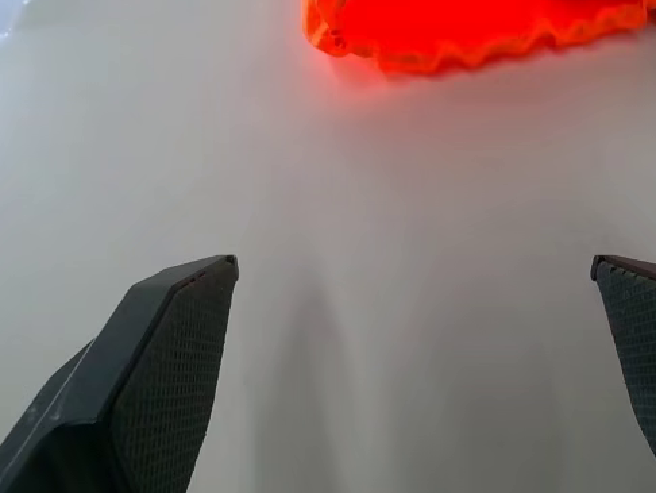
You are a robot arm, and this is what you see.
further back: pixel (x=640, y=273) or pixel (x=350, y=432): Pixel (x=350, y=432).
depth to pixel (x=501, y=15): 0.176 metres.
depth of pixel (x=448, y=369): 0.118 metres.
true distance pixel (x=331, y=277) to pixel (x=501, y=15): 0.109 metres.
pixel (x=45, y=401) z-depth: 0.062 metres.
distance from camera to pixel (x=135, y=480): 0.063 metres.
pixel (x=135, y=480) to pixel (x=640, y=273) straight line: 0.080 metres.
